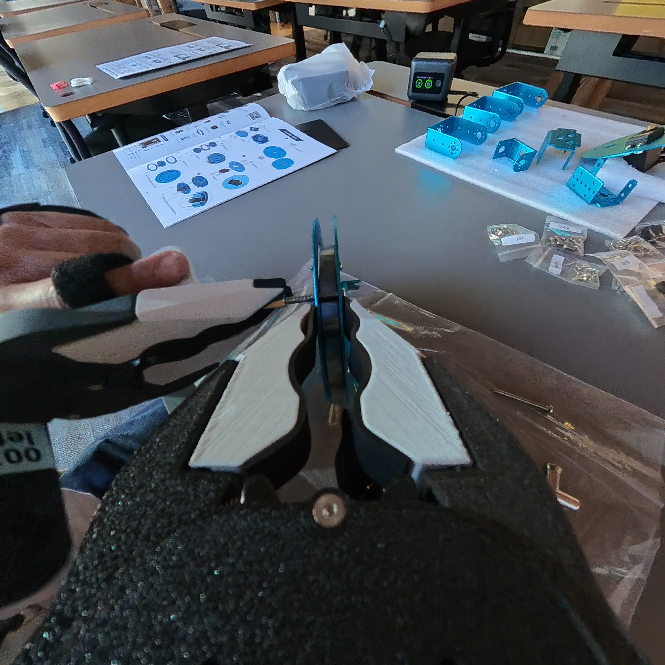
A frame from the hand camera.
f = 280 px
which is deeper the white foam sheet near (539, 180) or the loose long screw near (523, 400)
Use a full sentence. When the white foam sheet near (539, 180) and the loose long screw near (523, 400) are compared by camera distance, the farther is the white foam sheet.
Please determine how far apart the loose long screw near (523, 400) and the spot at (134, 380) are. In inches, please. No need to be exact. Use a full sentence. A straight line from the loose long screw near (523, 400) to the spot at (134, 380) would be 10 inches long.
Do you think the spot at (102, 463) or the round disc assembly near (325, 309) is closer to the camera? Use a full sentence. Of the spot at (102, 463) and the round disc assembly near (325, 309), nearest the camera position is the round disc assembly near (325, 309).
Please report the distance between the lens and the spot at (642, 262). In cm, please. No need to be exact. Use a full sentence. The depth of the spot at (642, 262) is 26 centimetres.
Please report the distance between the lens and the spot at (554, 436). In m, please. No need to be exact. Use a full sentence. From where the picture was taken, the spot at (554, 436) is about 0.19 metres away.
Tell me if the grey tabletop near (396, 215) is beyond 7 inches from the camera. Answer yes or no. yes
